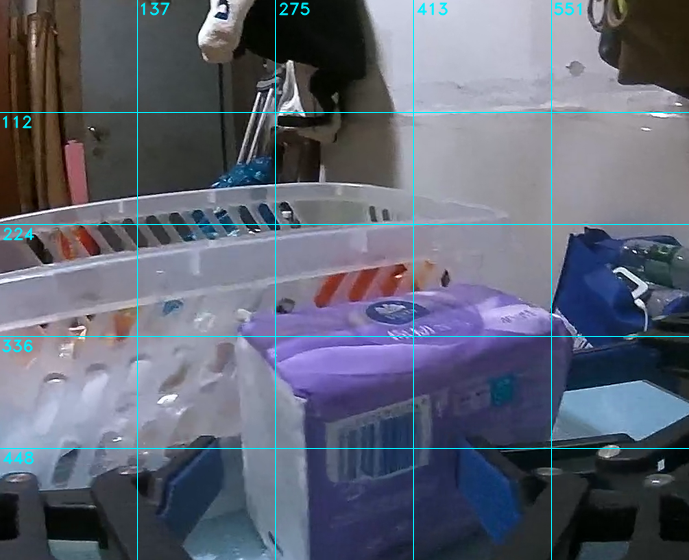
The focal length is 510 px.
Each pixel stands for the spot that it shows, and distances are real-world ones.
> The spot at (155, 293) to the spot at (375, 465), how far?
The distance separating the spot at (155, 293) and the spot at (375, 465) is roughly 89 millimeters.
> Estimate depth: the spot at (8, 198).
The estimated depth of the spot at (8, 198) from the camera is 1864 millimeters.
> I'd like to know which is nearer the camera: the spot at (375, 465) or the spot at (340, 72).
When the spot at (375, 465) and the spot at (340, 72) are compared by distance to the camera, the closer is the spot at (375, 465).
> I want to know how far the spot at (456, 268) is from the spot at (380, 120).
As the crow flies, the spot at (456, 268) to the spot at (380, 120) is 1184 millimeters.
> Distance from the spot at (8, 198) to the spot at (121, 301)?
distance from the spot at (121, 301) to the spot at (8, 198) is roughly 2239 millimeters
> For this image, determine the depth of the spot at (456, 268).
In camera coordinates, the spot at (456, 268) has a depth of 233 millimeters.
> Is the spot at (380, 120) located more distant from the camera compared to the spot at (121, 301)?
yes
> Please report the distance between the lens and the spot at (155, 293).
In camera coordinates, the spot at (155, 293) has a depth of 157 millimeters.
